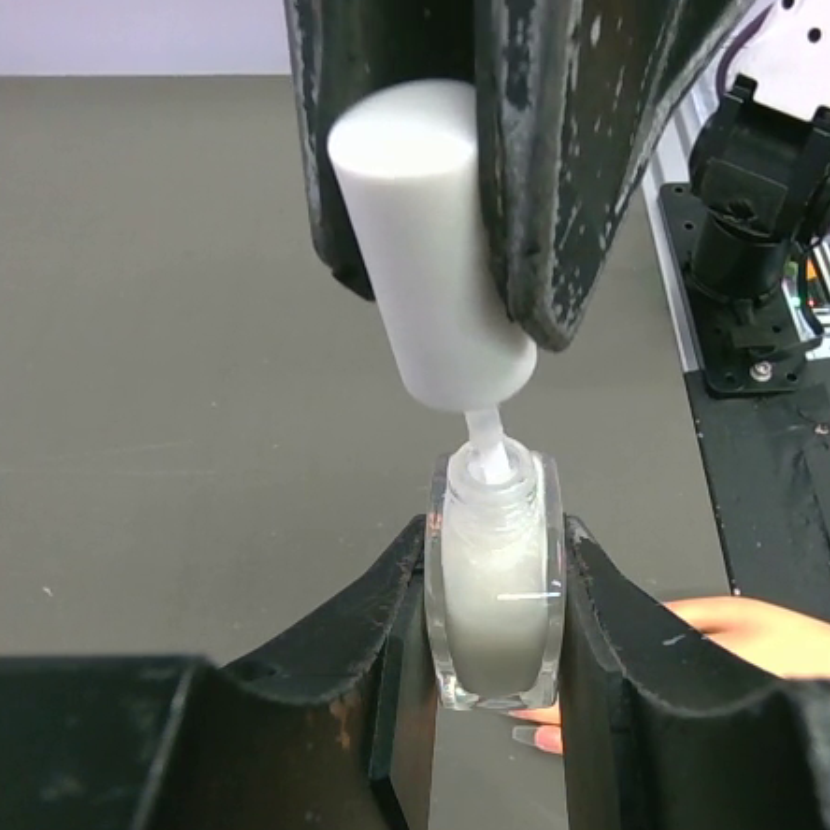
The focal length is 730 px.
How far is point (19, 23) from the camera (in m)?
0.624
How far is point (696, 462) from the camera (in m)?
0.445
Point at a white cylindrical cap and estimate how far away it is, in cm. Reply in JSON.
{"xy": [402, 144], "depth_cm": 6.2}
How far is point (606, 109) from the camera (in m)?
0.065
